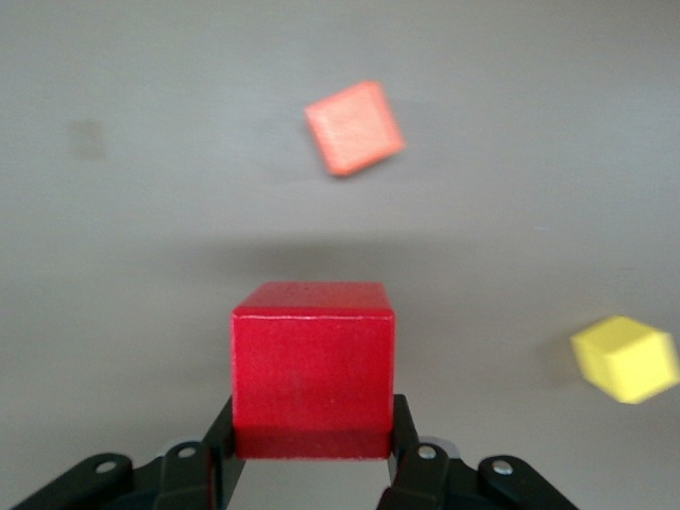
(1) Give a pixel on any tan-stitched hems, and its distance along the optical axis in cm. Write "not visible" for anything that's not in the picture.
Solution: not visible
(2) Quick one: the red block seen at [312, 367] nearer the lens than the spot at [411, 302]? True or false? Write "not visible" for anything that's not in the picture.
Solution: true
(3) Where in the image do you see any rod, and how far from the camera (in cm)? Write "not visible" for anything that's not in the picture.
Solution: not visible
(4) What's the camera's distance to the spot at [60, 102], in cm? Just the number.
Solution: 30.5
(5) Estimate how far from the lens the spot at [262, 422] is. (in cm) Just the number.
Solution: 13.0
